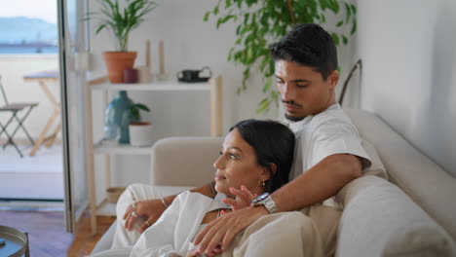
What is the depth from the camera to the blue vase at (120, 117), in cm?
300.2
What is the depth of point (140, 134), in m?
2.967
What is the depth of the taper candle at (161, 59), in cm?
309.2
